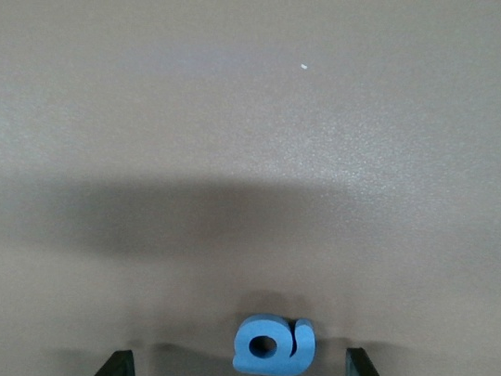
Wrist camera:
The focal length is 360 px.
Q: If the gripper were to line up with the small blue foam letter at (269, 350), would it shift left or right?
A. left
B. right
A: B
